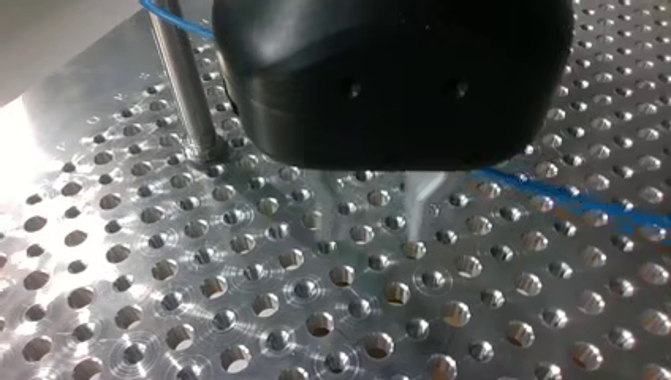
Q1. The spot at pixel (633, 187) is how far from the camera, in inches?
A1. Looks like 7.7 inches.

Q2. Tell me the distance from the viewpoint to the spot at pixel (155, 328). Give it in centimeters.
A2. Depth: 15.8 centimeters.

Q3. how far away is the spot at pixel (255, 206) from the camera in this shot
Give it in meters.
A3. 0.192 meters.

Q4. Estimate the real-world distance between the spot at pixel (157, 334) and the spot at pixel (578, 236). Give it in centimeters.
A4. That's roughly 15.2 centimeters.

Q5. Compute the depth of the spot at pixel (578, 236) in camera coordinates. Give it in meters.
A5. 0.179 meters.

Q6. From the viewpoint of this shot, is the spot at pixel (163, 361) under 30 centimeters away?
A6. yes

